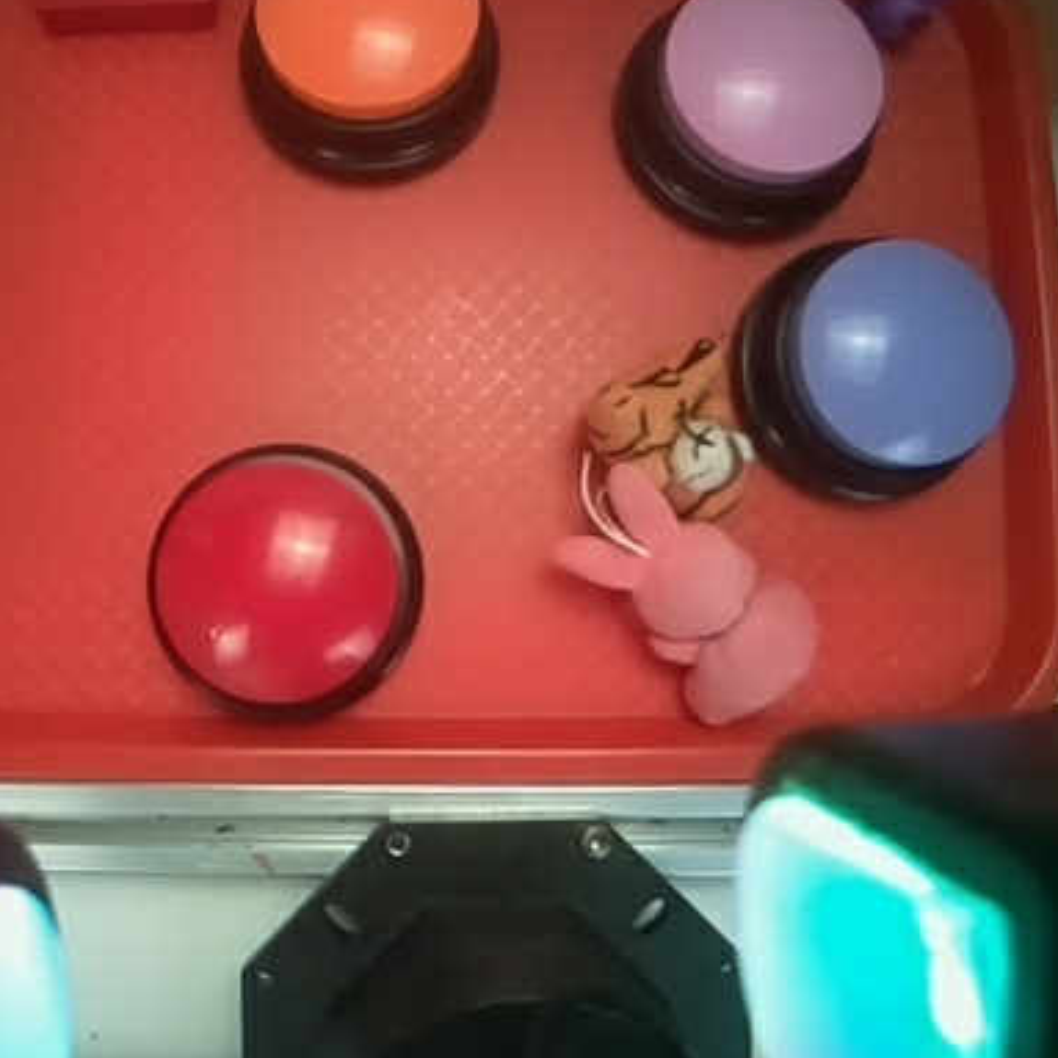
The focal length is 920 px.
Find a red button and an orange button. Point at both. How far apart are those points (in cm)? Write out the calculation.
Red button: at (283, 581), depth ≈ 26.1 cm
Orange button: at (366, 20), depth ≈ 27.5 cm
Difference across the image ≈ 17.4 cm
Depth difference = 27.5 - 26.1 = 1.4 cm
Straight-line distance = √(difference across the image² + depth difference²) = √(17.4² + 1.4²) = 17.5 cm
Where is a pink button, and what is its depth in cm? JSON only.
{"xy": [766, 81], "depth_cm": 27.3}
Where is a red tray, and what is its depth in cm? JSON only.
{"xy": [12, 341], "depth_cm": 29.9}
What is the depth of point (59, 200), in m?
0.303
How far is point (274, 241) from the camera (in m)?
0.302
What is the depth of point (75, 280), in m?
0.301
